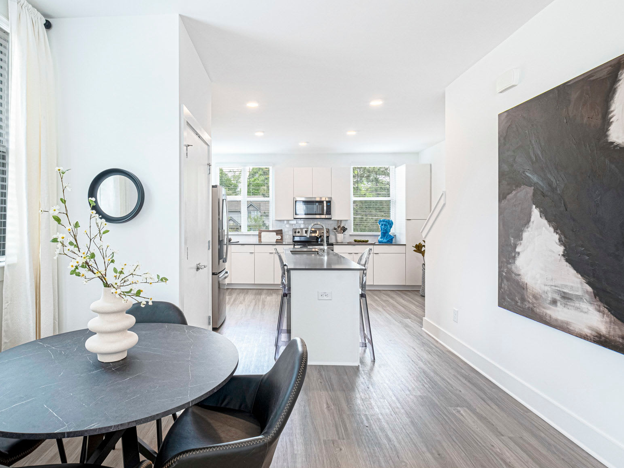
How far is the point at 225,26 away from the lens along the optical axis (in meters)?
2.47

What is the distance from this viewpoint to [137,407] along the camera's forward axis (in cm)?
105

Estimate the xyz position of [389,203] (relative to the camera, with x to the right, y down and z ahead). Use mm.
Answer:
(1542, -628, 7402)

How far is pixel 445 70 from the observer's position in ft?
11.1

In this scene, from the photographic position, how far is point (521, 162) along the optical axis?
2.60 m

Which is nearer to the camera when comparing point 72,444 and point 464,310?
point 72,444

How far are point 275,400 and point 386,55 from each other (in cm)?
278

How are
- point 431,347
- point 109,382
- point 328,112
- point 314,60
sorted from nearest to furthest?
point 109,382 → point 314,60 → point 431,347 → point 328,112

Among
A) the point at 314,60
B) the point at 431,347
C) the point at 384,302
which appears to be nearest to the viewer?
the point at 314,60

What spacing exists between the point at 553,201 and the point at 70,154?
3142 millimetres

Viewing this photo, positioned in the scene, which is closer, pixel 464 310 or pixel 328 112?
pixel 464 310

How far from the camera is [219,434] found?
4.56 ft

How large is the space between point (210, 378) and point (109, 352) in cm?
42

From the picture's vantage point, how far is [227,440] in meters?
1.36

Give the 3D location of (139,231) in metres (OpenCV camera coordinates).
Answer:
(-1.19, -0.02, 2.34)

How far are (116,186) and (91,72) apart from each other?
0.81 metres

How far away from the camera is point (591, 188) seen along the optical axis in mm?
2062

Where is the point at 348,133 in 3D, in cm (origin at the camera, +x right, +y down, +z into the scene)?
(55, -158, 561)

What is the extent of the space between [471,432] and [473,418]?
181 millimetres

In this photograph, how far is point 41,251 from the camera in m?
2.11

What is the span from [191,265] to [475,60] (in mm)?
2952

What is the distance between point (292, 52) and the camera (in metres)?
2.88

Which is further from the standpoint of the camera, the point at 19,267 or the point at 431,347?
the point at 431,347
